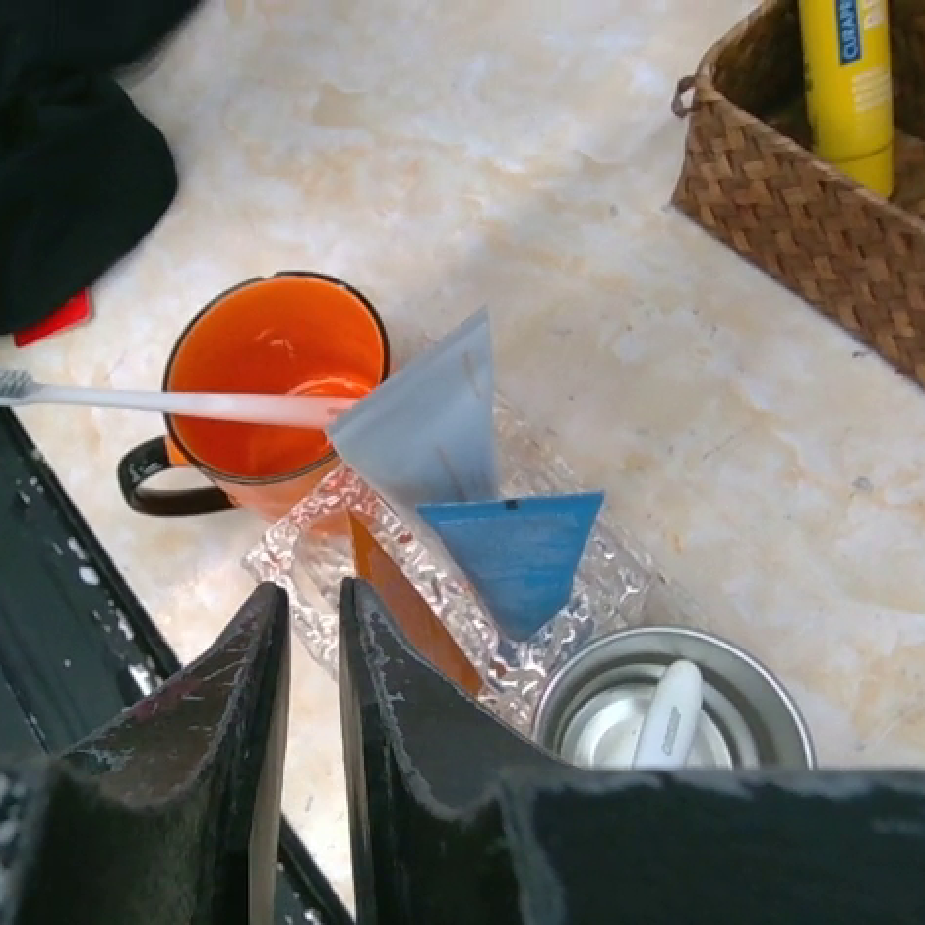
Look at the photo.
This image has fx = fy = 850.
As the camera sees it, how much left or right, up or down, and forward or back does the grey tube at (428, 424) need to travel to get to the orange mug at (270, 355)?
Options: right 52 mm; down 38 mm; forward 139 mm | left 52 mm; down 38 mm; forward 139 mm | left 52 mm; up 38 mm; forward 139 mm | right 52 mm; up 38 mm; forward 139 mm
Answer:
left 52 mm; up 38 mm; forward 139 mm
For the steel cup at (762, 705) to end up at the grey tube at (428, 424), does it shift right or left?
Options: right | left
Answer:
left
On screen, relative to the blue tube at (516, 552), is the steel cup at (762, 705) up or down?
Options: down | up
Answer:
down
